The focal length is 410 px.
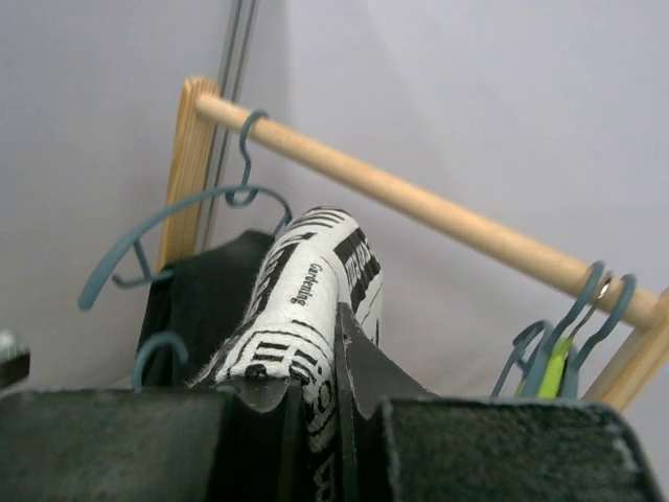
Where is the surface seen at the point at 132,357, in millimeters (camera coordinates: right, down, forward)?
(-419, 213, 844)

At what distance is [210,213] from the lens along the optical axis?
80.1 cm

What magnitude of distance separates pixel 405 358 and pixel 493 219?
0.27m

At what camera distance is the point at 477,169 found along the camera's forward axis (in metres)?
0.56

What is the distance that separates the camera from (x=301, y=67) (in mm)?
658

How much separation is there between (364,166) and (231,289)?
0.701 feet

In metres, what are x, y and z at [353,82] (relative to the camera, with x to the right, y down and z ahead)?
(0.030, -0.261, 0.618)

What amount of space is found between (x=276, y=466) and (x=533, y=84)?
56.9cm

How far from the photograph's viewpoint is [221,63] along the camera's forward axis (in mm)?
683

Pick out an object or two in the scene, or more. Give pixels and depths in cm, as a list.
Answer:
- wooden rail [418, 204]: 36.5 cm
- printed trousers [314, 272]: 13.5 cm

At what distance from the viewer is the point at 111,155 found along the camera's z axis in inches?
23.55

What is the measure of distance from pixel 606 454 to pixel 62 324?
0.80 meters

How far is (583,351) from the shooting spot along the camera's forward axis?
322mm

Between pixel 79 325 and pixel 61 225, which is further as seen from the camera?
pixel 79 325

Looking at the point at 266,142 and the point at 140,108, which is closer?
the point at 266,142

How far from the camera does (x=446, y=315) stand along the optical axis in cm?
63.1

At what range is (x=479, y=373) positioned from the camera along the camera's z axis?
62.5cm

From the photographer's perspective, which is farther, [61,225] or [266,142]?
[61,225]
